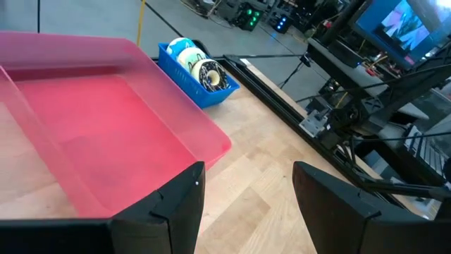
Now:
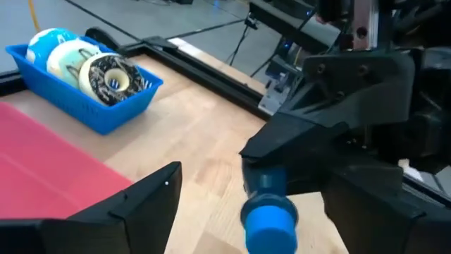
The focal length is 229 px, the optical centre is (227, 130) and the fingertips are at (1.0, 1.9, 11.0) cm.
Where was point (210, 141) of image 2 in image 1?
[260, 136]
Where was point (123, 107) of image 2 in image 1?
[213, 96]
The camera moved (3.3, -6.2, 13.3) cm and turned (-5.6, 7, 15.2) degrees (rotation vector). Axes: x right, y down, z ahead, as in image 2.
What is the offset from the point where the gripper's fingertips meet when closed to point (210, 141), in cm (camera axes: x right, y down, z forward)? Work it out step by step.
In image 1: (260, 136)
Lens distortion: small
Corrected for the turn = (260, 136) rotated by (5.6, -7, -15.2) degrees = (230, 109)
Disparity in y = 109 - 141 = -32 px
Pixels from centre = 109 - 130 = -21 px
Depth = (focal length * move down - pixels from centre * move ahead) / disparity = (229 * (-6.2) - (-21) * 13.3) / (-32) = (-1419.8 - (-279.3)) / (-32) = -1140.5 / (-32) = 35.6 cm
Right of the camera = (x - centre x) * depth / focal length = (210 - 227) * 35.6 / 229 = -2.6 cm
Down from the camera = (y - centre y) * depth / focal length = (141 - 130) * 35.6 / 229 = 1.7 cm
Offset = (right, down, depth) - fingertips = (-2.6, 1.7, 35.6) - (1.0, 1.9, 11.0) = (-3.6, -0.2, 24.6) cm
Between the fingers? no
